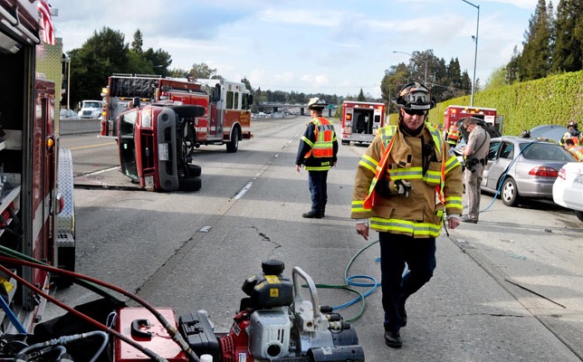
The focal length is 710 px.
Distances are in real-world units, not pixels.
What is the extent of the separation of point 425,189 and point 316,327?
184 centimetres

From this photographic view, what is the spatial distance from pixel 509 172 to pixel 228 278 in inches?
376

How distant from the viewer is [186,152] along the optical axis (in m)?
15.8

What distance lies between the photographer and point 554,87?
28.2 m

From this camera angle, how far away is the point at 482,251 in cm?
989

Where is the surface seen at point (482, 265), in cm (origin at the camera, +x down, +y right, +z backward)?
(108, 245, -890)

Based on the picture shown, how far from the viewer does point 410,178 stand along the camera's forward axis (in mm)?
5369

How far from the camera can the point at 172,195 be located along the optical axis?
1484 cm

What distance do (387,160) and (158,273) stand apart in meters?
3.34

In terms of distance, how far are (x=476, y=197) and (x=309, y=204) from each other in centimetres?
340

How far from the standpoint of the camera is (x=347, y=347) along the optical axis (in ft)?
12.4

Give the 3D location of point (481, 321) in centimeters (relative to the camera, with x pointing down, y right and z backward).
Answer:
(129, 174, -637)

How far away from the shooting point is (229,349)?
3.96 m

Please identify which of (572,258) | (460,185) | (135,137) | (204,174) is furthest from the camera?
(204,174)

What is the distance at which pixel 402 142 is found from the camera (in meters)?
5.40

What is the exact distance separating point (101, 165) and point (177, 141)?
19.7 ft

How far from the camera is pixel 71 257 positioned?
722 centimetres

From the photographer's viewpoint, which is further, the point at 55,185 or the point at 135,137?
the point at 135,137

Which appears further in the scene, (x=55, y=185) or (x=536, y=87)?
(x=536, y=87)

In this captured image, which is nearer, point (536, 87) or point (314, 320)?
point (314, 320)

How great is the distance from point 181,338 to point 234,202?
34.0 ft

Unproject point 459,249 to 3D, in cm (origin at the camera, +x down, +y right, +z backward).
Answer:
(98, 241, -1001)

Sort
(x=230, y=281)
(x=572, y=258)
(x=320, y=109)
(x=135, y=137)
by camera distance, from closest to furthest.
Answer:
1. (x=230, y=281)
2. (x=572, y=258)
3. (x=320, y=109)
4. (x=135, y=137)
